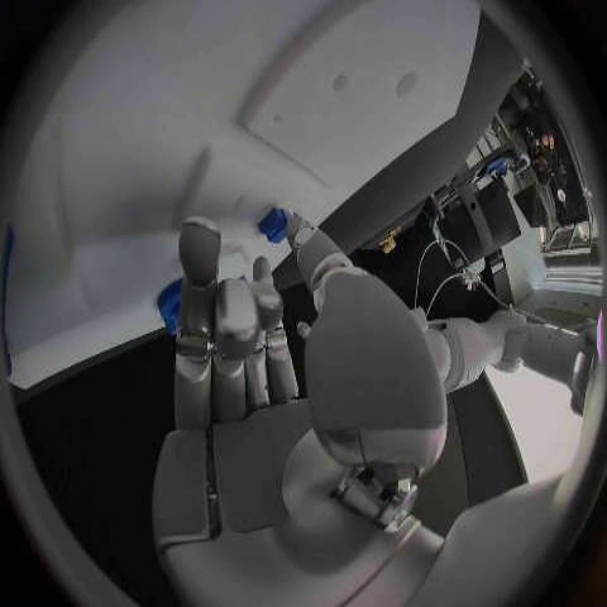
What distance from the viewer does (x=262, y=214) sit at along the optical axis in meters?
0.122

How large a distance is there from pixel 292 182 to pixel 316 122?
4.3 centimetres

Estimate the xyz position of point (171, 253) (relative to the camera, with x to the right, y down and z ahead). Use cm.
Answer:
(-9.1, -2.8, 10.0)

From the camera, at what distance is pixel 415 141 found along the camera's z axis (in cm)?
12.3

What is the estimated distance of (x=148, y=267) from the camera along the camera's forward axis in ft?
0.304

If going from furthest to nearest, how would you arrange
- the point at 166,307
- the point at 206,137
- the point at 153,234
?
the point at 166,307 > the point at 153,234 > the point at 206,137

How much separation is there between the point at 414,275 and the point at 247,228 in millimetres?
2550

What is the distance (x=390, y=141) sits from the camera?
0.364ft

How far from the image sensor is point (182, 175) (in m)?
0.061

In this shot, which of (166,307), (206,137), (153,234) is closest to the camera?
(206,137)

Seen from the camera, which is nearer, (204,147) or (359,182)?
(204,147)

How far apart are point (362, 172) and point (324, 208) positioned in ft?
0.170

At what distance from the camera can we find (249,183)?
8.8 cm

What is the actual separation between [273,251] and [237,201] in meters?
0.116

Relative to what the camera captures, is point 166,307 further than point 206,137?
Yes

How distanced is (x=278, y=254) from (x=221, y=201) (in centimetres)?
14.5

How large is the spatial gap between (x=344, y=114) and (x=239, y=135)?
0.060 meters

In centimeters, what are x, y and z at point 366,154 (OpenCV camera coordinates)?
(5.8, -10.2, 11.8)

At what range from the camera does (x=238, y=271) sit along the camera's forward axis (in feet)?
0.648

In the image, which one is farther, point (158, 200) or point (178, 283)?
point (178, 283)

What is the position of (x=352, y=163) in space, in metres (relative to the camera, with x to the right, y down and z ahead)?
(0.045, -0.095, 0.123)

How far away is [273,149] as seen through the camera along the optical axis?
0.260 feet

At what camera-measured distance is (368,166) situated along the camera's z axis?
13.8cm
